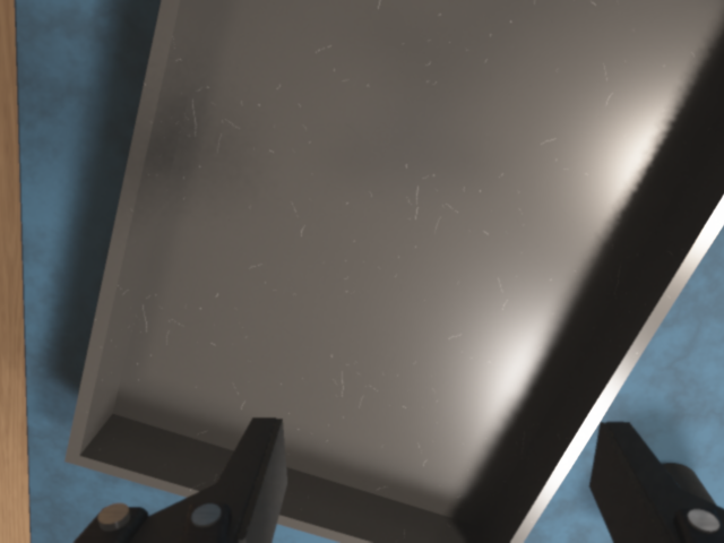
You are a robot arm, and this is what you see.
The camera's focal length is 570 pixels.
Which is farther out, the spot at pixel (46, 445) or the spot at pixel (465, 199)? The spot at pixel (46, 445)
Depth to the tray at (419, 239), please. 25.9 centimeters
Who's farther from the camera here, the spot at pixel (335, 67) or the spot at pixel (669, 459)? The spot at pixel (669, 459)
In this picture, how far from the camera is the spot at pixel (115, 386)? 29.4 centimeters
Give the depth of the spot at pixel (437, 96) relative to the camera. 23.5 centimeters
